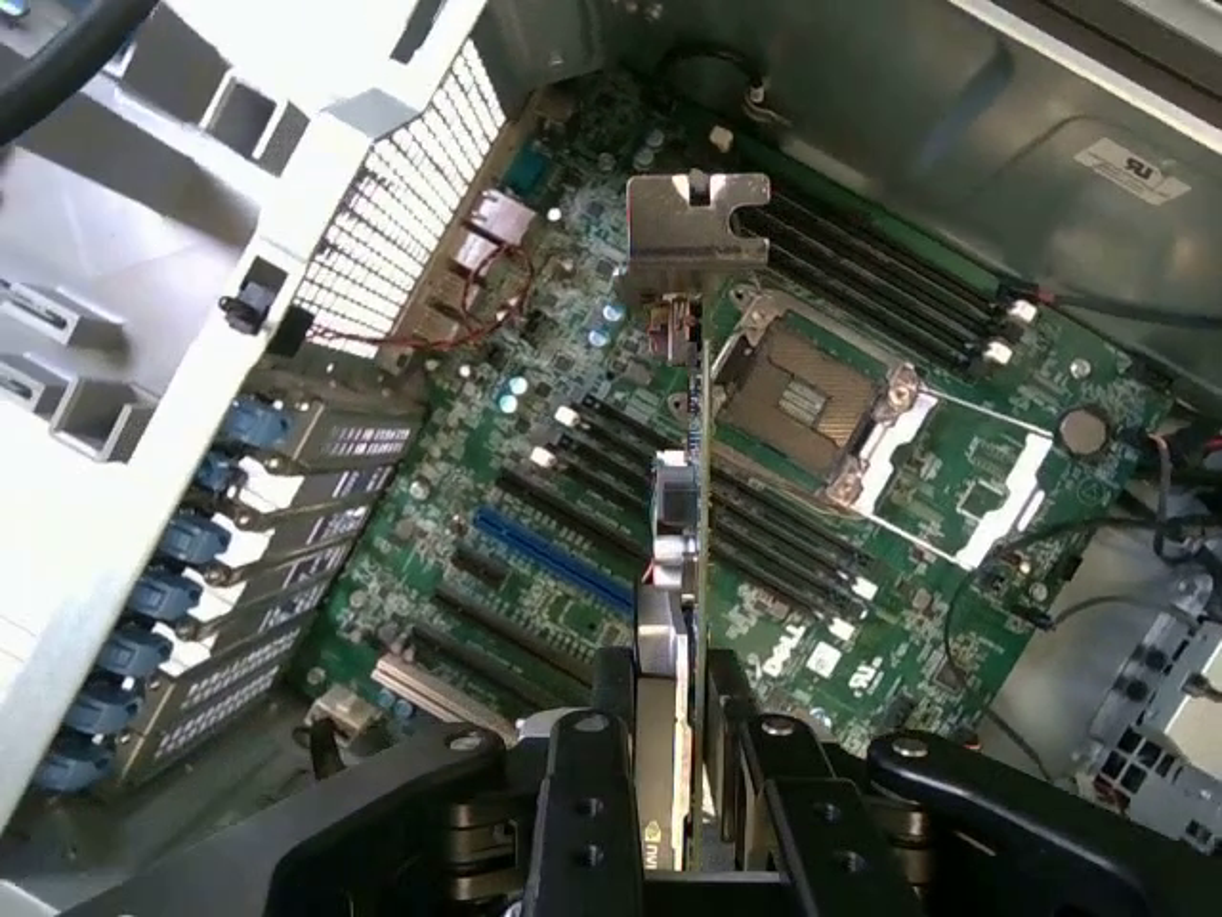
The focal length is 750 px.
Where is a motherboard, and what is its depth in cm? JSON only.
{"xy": [913, 415], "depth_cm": 31.9}
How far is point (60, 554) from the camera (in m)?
0.369
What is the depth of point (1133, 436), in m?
0.324
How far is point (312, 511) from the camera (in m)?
0.276
